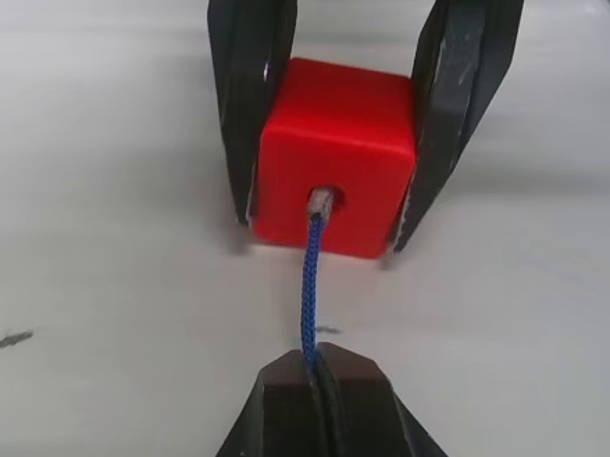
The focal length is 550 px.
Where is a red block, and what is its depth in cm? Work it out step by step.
Location: (338, 128)
Edges: (260, 146), (411, 171)
Size in the image = √((411 − 260)² + (171 − 146)²) = 153 px
Real size ≈ 2.9 cm
Distance from the camera = focal length × real size ÷ size in the image = 550 × 2.9 ÷ 153 = 10.4 cm
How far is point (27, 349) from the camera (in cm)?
10.9
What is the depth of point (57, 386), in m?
0.104
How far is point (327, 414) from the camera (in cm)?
7.2
